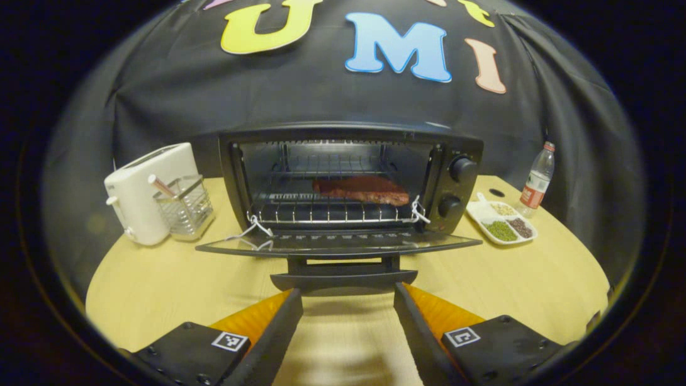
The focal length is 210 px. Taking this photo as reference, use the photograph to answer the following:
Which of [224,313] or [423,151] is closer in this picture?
[224,313]

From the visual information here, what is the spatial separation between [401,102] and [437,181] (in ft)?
1.439

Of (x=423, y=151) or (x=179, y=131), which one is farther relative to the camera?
(x=179, y=131)

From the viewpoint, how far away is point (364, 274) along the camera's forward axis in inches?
5.37

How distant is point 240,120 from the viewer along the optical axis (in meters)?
0.535

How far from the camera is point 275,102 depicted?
1.745 ft

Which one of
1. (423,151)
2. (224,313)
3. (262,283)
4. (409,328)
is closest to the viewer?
(409,328)

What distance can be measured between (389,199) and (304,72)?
1.644 ft

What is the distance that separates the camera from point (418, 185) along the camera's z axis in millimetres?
296

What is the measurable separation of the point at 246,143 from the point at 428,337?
28.3 centimetres

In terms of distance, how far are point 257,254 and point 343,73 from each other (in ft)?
1.988

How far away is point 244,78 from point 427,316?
0.714 metres

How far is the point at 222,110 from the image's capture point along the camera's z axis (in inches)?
19.89

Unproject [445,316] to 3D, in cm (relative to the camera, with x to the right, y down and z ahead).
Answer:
(5.9, 7.8, 8.2)

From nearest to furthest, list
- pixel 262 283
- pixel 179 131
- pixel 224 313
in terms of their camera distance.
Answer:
pixel 224 313
pixel 262 283
pixel 179 131

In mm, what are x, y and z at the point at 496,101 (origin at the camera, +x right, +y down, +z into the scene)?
(639, -446, 566)

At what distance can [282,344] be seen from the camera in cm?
7.8

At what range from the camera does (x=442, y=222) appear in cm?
30.2

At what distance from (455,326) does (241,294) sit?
0.248 meters

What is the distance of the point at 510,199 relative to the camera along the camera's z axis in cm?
44.7

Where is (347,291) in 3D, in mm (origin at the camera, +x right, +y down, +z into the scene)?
(4, 86, 138)

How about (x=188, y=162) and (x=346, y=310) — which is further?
(x=188, y=162)

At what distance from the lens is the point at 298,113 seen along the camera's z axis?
0.559 m
